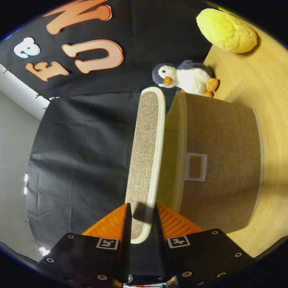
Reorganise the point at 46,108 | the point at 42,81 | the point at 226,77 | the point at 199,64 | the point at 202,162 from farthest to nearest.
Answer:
1. the point at 46,108
2. the point at 42,81
3. the point at 199,64
4. the point at 226,77
5. the point at 202,162

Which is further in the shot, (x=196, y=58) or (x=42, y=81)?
(x=42, y=81)

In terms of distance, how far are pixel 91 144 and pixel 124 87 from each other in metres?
0.554

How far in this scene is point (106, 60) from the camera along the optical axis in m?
0.585

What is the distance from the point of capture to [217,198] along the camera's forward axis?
0.497 ft

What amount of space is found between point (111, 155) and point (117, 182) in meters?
0.212

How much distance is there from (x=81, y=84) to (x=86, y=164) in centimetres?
71.0

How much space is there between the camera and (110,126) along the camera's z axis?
0.928m

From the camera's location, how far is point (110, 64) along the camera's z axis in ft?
2.056

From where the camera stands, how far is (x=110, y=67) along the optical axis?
2.175 feet

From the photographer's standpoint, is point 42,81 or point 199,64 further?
point 42,81

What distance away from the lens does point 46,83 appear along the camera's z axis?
75.8 centimetres

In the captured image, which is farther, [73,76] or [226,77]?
[73,76]

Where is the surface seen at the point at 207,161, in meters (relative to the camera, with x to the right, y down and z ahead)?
(0.088, 0.027, 0.165)

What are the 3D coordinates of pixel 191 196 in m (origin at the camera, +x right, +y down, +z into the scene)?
(0.064, 0.079, 0.154)

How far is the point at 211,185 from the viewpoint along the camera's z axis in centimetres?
15.6

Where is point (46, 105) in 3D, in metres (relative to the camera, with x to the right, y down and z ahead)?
(-1.154, -0.550, 1.196)

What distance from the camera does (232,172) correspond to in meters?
0.159

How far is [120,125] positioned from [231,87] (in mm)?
776

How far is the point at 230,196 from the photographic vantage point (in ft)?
0.496

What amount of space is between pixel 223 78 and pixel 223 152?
0.965 ft

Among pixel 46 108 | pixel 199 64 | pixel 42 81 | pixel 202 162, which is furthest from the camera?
pixel 46 108

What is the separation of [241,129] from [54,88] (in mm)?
1290
